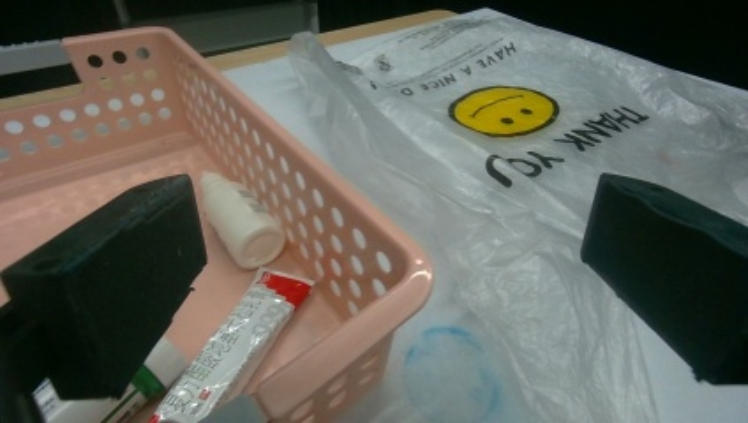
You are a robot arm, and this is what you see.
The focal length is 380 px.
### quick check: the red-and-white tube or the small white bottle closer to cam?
the red-and-white tube

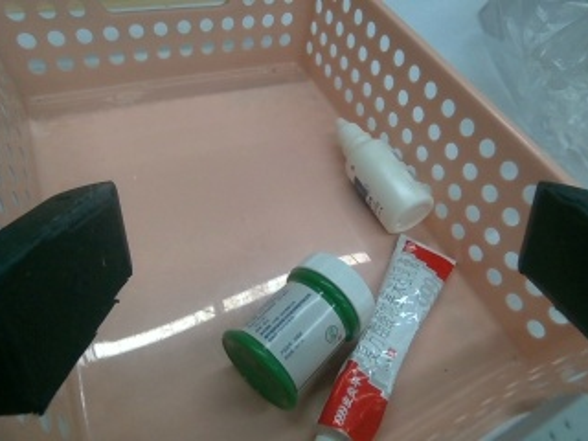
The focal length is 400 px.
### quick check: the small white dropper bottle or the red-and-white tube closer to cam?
the red-and-white tube

